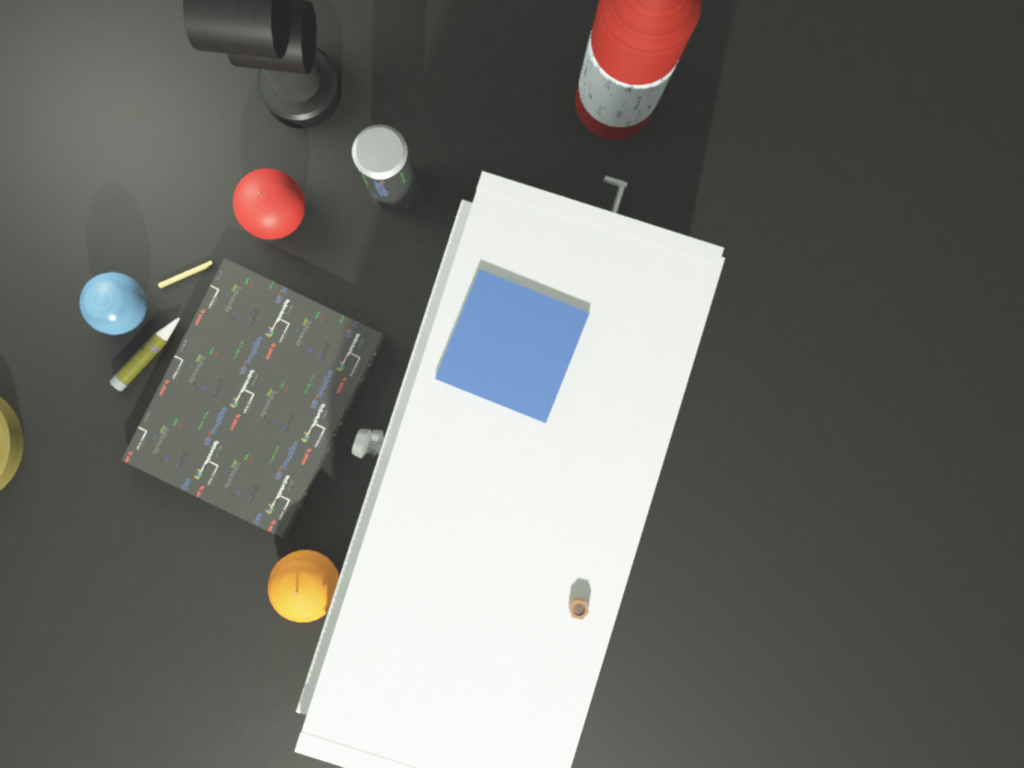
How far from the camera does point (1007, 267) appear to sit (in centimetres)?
101.6

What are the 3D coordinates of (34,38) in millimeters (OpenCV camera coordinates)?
(-529, -383, 1005)

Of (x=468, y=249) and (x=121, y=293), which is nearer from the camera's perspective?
(x=468, y=249)

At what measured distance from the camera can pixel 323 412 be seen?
3.170 ft

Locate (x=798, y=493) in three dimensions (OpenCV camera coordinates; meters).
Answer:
(0.314, 0.120, 0.995)

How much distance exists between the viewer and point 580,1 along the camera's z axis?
1023 mm

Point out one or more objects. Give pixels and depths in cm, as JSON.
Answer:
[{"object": "marker", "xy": [142, 357], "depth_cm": 97.2}]

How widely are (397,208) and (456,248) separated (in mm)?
201

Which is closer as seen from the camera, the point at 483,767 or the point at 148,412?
the point at 483,767

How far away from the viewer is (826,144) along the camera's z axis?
101.9 cm

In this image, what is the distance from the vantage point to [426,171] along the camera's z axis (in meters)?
1.007

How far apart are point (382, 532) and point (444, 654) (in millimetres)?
117

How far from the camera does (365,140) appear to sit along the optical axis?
2.859 ft

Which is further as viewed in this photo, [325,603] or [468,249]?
[325,603]

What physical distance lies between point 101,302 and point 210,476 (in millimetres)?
209

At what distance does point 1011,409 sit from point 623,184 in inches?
19.57

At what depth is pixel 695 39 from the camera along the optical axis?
102.3 centimetres

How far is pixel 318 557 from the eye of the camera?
935mm
